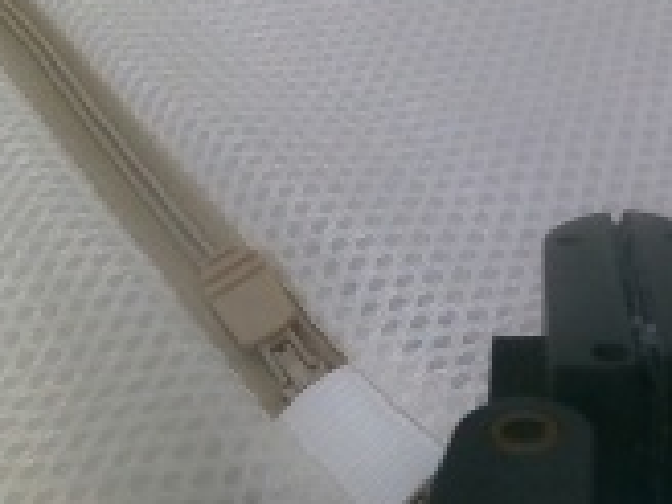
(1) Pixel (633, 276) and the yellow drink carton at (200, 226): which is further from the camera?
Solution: no yellow drink carton in view
